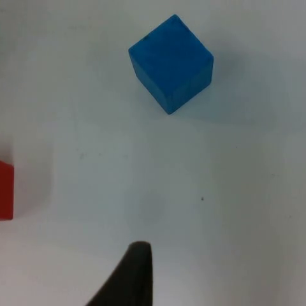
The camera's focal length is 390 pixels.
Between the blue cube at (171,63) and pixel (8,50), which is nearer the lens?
The blue cube at (171,63)
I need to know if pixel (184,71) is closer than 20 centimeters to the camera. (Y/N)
N
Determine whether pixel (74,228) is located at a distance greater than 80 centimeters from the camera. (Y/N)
N
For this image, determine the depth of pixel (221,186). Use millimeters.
About 331 millimeters
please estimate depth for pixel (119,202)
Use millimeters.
About 336 millimeters
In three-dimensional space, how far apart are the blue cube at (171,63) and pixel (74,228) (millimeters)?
About 160 millimeters
